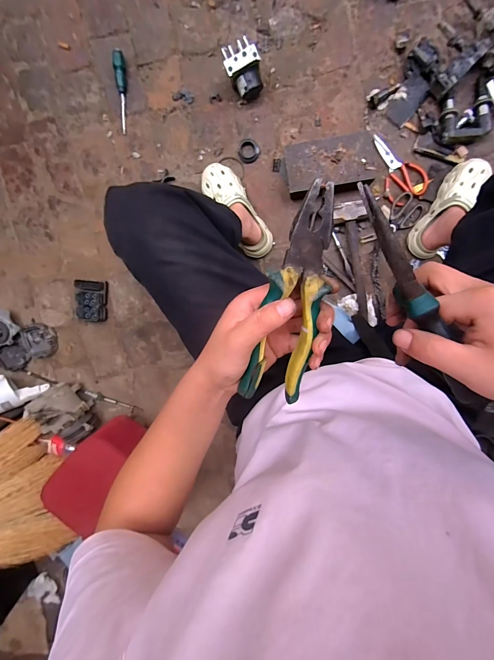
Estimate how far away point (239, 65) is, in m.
0.732
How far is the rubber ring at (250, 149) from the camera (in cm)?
84.1
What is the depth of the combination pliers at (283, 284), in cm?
26.0
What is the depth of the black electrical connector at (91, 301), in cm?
91.2
